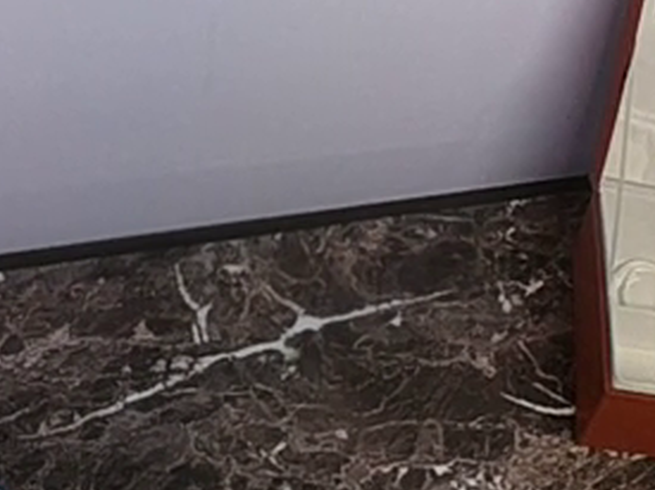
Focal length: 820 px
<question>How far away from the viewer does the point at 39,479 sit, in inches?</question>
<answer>16.8 inches</answer>
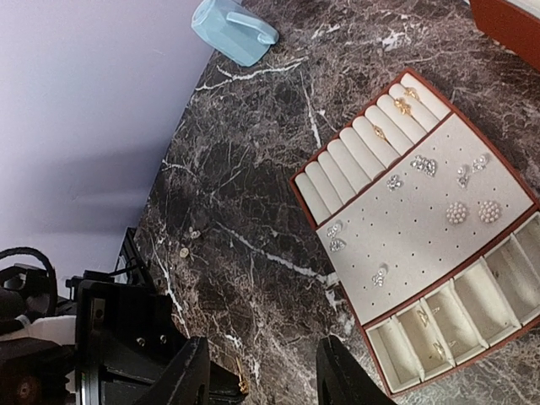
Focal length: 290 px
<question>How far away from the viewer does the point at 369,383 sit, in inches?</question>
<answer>2.4 inches</answer>
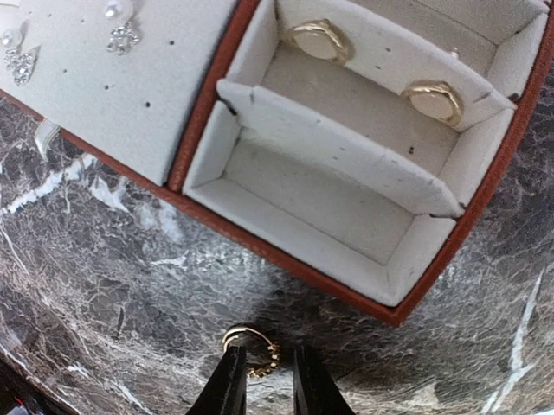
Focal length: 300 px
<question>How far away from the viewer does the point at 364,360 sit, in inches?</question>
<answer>3.5 inches</answer>
